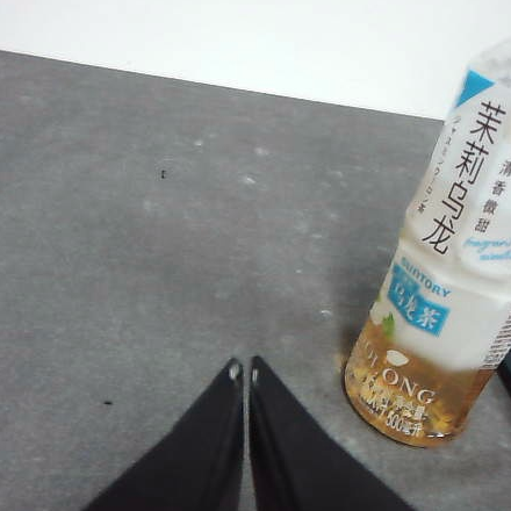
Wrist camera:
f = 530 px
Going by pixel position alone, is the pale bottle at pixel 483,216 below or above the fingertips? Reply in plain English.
In the shot, the pale bottle at pixel 483,216 is above the fingertips.
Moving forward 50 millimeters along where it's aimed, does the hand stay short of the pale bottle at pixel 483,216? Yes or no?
yes
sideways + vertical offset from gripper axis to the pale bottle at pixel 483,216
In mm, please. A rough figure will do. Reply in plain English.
The alignment correction needed for the pale bottle at pixel 483,216 in the gripper frame is 86 millimeters right and 13 millimeters up.
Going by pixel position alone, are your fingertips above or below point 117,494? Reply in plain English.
The fingertips appear above point 117,494 in the picture.
